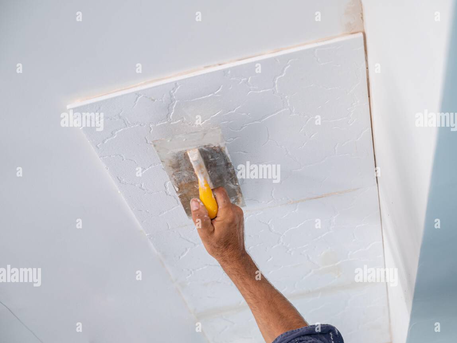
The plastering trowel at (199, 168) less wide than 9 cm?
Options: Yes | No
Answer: No
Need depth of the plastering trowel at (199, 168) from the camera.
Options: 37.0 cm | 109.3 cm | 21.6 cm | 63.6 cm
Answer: 109.3 cm
